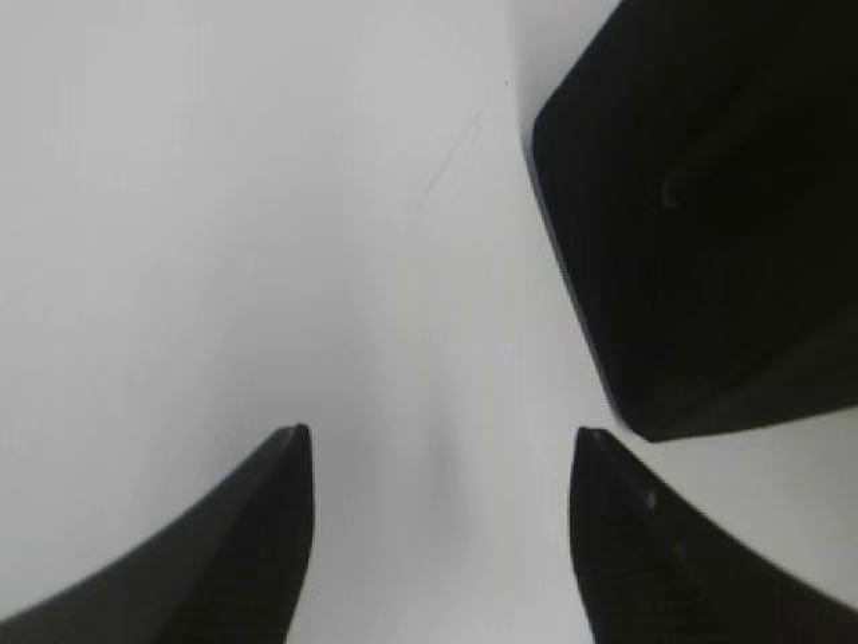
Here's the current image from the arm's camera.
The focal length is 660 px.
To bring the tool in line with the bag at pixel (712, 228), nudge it right.
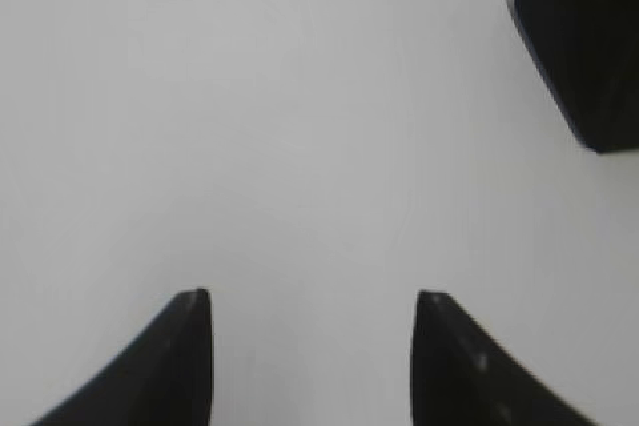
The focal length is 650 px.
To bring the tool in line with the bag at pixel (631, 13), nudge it right.
